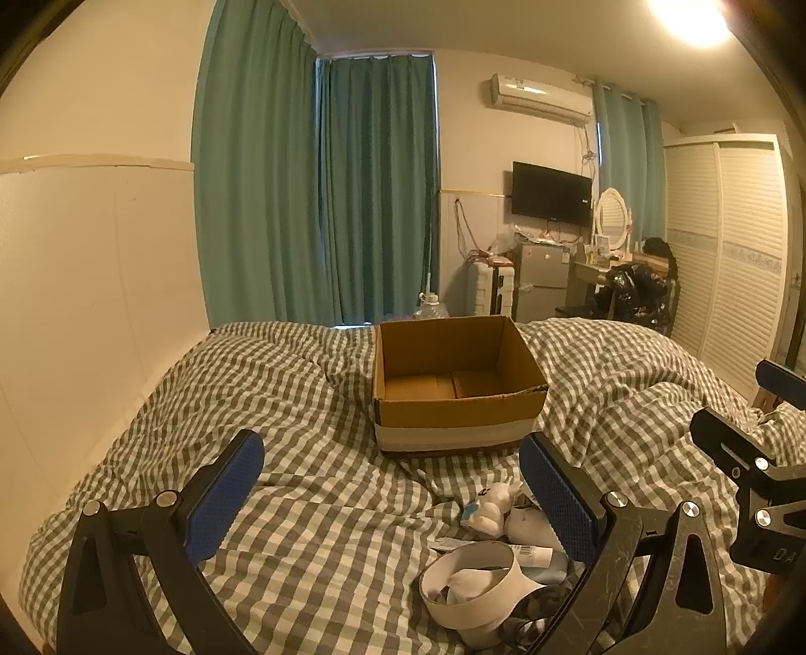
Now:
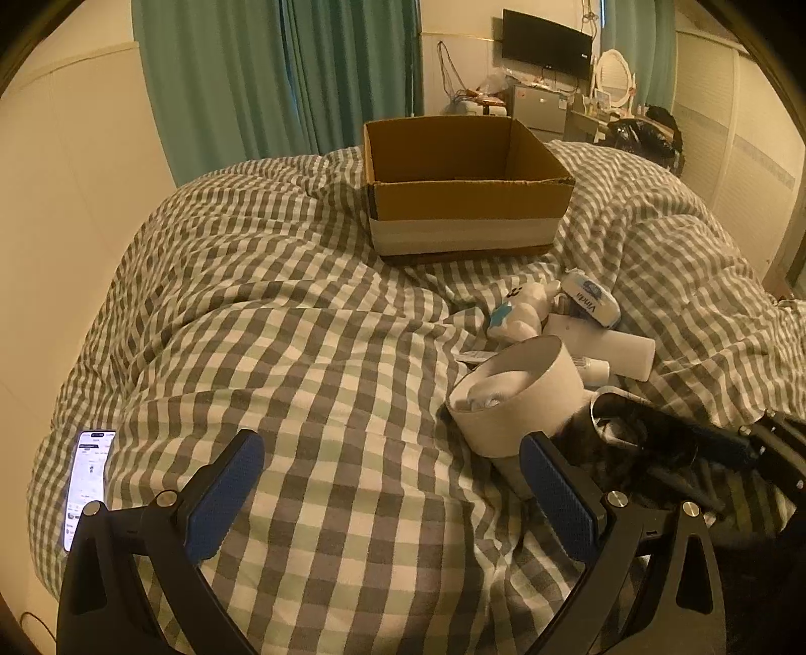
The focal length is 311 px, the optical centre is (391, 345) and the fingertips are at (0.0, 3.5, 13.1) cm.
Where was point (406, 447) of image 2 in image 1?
[379, 605]
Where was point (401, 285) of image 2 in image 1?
[395, 478]
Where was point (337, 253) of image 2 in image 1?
[346, 449]
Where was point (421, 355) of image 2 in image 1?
[401, 543]
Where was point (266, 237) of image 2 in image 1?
[290, 428]
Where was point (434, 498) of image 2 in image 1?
[394, 636]
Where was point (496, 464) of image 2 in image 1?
[451, 629]
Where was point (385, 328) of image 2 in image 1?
[376, 523]
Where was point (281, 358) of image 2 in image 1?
[299, 538]
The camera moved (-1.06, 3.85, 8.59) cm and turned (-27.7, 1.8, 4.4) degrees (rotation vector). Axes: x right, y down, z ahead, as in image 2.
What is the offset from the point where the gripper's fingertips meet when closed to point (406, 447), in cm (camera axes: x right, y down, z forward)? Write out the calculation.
Match in image 1: (379, 605)
Lens distortion: too large to triangulate
Estimated depth ≈ 13.9 cm
Right of the camera = (x − centre x) × depth / focal length = (406 − 391) × 13.9 / 311 = 0.7 cm
Down from the camera = (y − centre y) × depth / focal length = (447 − 345) × 13.9 / 311 = 4.6 cm
From the fingertips = (right, down, depth) − fingertips = (0.7, 4.6, 13.9) − (0.0, 3.5, 13.1) = (0.7, 1.1, 0.8) cm
Would the fingertips close on that exact spot? maybe
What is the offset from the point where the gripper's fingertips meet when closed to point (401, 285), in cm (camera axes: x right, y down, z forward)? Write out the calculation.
Match in image 1: (395, 478)
Lens distortion: too large to triangulate
Estimated depth ≈ 31.5 cm
Right of the camera = (x − centre x) × depth / focal length = (401 − 391) × 31.5 / 311 = 1.0 cm
Down from the camera = (y − centre y) × depth / focal length = (285 − 345) × 31.5 / 311 = -6.1 cm
From the fingertips = (right, down, depth) − fingertips = (1.0, -6.1, 31.5) − (0.0, 3.5, 13.1) = (1.0, -9.6, 18.4) cm
Would the fingertips close on that exact spot? no
